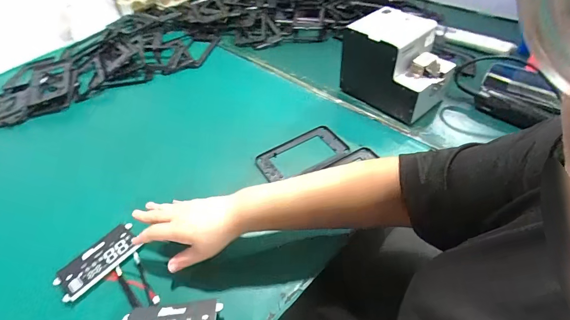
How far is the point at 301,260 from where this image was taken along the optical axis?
1.534ft

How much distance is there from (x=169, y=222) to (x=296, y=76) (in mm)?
487

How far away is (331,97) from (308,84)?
0.076m

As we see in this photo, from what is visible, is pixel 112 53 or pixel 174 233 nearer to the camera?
pixel 174 233

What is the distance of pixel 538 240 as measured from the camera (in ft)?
0.769

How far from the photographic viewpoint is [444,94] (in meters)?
0.676

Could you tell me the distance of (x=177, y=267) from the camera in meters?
0.435

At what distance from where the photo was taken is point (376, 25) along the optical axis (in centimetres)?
66.2

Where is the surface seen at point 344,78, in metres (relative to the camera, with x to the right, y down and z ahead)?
(0.125, -0.172, 0.694)

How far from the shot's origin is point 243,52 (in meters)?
0.878

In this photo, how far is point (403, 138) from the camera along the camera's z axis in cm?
60.9

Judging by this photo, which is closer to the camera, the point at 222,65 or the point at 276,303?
the point at 276,303

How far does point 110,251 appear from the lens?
1.579 feet

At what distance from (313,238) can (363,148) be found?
206 millimetres

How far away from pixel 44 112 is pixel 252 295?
0.695 meters

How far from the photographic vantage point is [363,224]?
0.424 metres

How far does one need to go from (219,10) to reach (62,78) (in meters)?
0.481

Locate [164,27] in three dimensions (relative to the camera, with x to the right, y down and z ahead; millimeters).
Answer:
(-362, -400, 990)

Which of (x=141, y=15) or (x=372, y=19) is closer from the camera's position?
(x=372, y=19)

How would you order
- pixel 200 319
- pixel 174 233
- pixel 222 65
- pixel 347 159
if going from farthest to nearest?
pixel 222 65 → pixel 347 159 → pixel 174 233 → pixel 200 319

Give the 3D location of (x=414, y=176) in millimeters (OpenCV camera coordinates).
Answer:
(152, 19, 385)

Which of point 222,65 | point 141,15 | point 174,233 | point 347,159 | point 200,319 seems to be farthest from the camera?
point 141,15

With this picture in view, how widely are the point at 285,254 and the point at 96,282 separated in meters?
0.264
